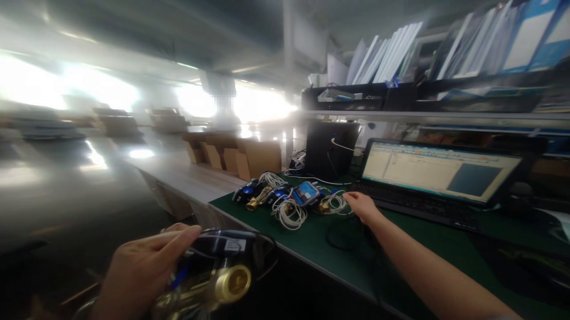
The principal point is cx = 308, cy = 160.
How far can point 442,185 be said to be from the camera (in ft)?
1.750

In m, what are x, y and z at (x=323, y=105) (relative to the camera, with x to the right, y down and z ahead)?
(0.065, -0.324, 0.621)

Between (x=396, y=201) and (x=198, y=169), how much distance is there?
1.200 m

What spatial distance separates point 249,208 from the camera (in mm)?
507

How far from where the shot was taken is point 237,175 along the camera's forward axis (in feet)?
2.841

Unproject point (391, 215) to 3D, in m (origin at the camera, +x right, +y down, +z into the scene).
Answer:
(0.299, 0.262, 0.510)

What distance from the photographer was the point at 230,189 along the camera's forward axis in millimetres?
666

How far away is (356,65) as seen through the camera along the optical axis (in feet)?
1.742

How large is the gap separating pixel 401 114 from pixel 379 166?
281 millimetres

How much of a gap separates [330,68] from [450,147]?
61.3 cm

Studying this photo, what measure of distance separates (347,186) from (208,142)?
0.904 m

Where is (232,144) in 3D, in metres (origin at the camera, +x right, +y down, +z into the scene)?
(-0.448, -0.128, 0.831)

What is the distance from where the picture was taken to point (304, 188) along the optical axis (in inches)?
21.51

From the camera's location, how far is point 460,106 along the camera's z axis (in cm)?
43.3

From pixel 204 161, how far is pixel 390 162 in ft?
3.946

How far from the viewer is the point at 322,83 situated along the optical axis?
62.5 centimetres

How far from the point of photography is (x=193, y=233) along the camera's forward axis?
16.8 cm
